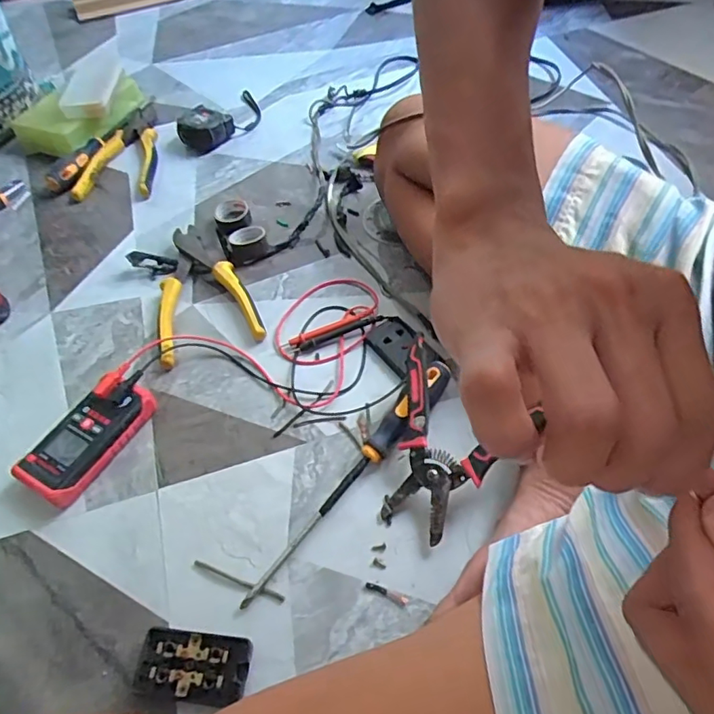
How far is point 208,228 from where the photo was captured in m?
0.67

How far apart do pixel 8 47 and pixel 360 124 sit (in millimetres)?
450

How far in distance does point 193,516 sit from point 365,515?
0.478ft

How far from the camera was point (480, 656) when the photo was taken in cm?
27.8

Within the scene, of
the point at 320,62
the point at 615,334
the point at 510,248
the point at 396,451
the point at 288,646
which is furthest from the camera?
the point at 320,62

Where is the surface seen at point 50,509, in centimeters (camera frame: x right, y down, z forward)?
(-26.1, 13.0, 45.5)

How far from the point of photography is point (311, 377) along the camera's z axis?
0.52 m

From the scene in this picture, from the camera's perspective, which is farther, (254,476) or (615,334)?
(254,476)

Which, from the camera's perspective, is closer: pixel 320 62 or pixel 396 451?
pixel 396 451

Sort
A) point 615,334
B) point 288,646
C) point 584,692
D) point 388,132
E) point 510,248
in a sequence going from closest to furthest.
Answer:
point 615,334 < point 510,248 < point 584,692 < point 288,646 < point 388,132

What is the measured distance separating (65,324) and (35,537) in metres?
0.24

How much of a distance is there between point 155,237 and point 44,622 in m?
0.41

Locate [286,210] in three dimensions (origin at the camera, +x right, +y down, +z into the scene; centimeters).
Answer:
(-8.8, -18.3, 66.6)

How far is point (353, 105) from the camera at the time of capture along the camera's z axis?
0.79 m

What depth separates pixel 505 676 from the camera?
264mm

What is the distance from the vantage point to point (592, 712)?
246mm

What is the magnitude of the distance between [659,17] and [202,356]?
1.01m

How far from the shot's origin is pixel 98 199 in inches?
27.33

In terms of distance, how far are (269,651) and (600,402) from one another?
0.34 metres

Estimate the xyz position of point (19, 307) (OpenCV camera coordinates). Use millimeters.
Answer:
(-380, -56, 601)

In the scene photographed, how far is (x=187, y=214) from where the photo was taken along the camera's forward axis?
67.2 centimetres

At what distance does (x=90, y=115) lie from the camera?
2.389 feet

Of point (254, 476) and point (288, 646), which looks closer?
point (288, 646)
